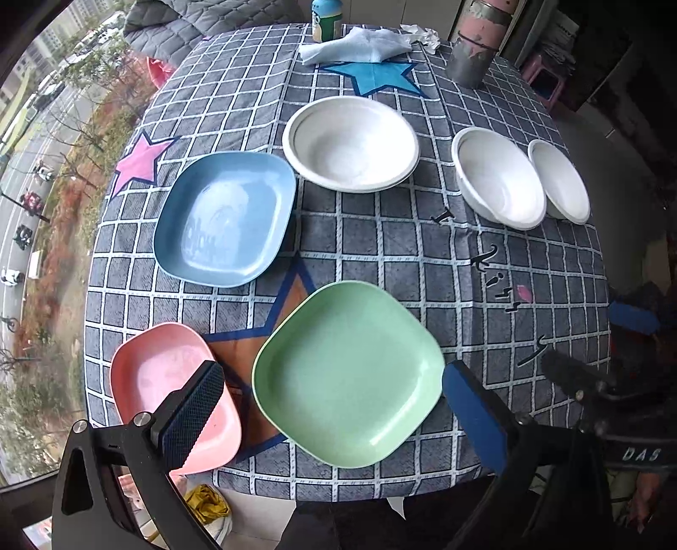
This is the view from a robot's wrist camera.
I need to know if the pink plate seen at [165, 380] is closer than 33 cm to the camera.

yep

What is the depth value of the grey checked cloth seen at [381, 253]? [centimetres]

26.0 cm

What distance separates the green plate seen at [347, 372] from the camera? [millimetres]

238 mm

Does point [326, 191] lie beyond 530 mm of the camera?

nope

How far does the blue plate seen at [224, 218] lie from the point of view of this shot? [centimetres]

26.1 cm

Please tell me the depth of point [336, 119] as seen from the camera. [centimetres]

25.0 cm

